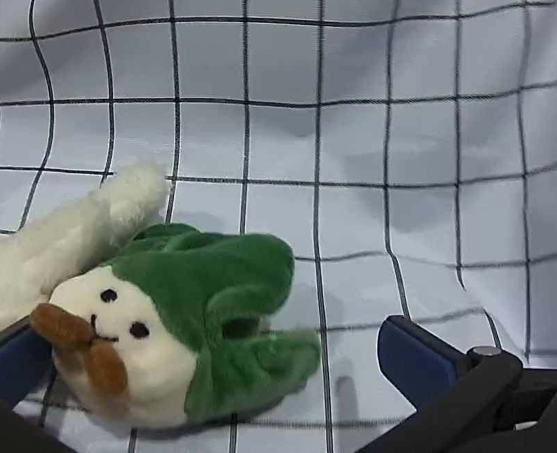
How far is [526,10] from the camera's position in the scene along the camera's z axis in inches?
7.40

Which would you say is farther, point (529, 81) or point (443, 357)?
point (529, 81)

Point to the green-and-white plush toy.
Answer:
(179, 334)

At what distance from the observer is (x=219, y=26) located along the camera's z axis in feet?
0.671

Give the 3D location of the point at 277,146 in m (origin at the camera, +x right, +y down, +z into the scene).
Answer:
(0.000, -0.037, 0.235)

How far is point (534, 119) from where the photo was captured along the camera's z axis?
20.1cm

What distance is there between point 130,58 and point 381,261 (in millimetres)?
143

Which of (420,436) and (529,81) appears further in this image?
(529,81)

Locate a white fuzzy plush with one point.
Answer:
[41, 265]

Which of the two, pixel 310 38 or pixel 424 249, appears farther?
pixel 424 249

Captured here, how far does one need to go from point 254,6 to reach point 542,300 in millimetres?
174

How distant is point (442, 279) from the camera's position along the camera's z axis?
0.218 metres

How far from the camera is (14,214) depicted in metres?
0.220

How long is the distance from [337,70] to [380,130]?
33mm

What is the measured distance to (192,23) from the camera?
0.669 feet

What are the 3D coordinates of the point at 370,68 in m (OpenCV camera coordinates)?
(0.040, -0.066, 0.210)

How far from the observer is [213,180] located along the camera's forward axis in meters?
0.240

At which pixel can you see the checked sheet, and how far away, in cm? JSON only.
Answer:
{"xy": [345, 16], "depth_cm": 19.8}

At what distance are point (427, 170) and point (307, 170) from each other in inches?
2.16

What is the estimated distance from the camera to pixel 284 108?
22.5cm
